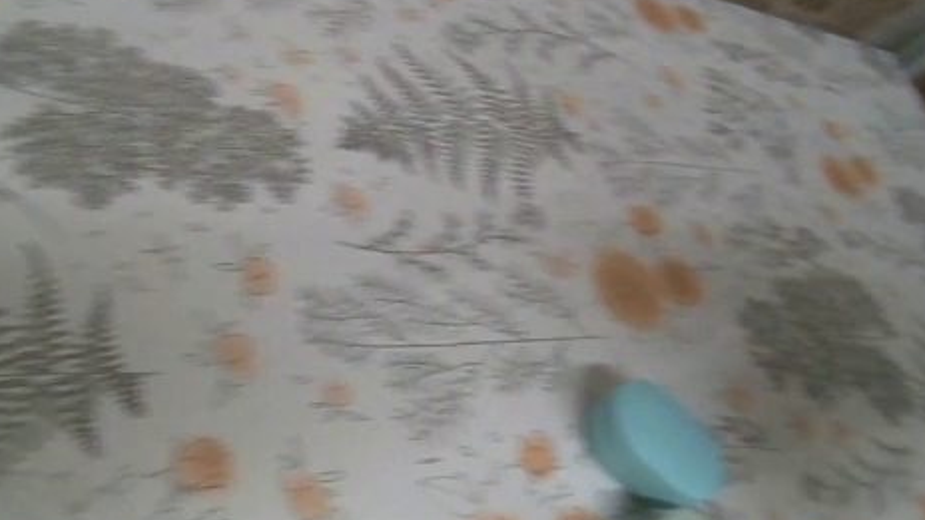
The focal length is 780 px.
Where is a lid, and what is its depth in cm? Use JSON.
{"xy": [682, 453], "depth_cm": 32.0}
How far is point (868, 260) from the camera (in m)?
0.523
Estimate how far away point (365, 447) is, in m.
0.286
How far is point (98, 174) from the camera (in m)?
0.291
